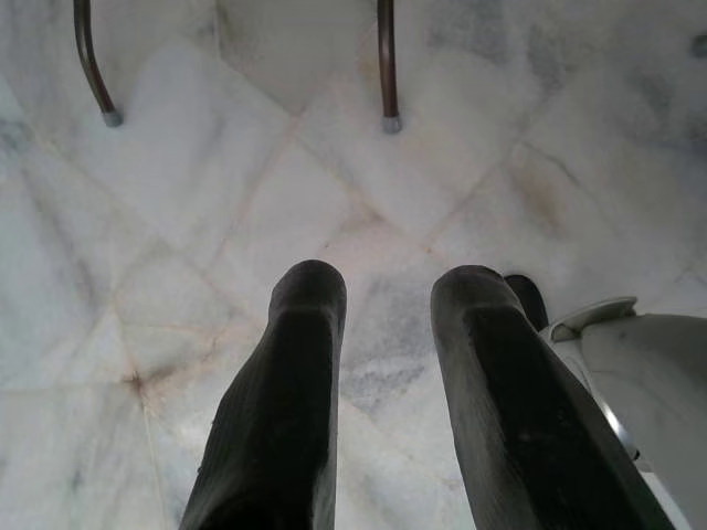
The real-world distance between pixel column 122, row 478 and pixel column 30, row 219 is approximately 44.1 cm.
Pixel column 98, row 129 appears at a camera distance of 69.8 cm.
As the crow flies, pixel column 99, row 203 to pixel column 178, row 38 is 28.1 cm.
Pixel column 98, row 129 lies at a distance from pixel column 275, row 188 of about 30.8 cm.
From the lens, pixel column 178, row 38 is about 67.3 cm away.
The distance from the camera to pixel column 99, row 203 comes out to 69.8 cm.
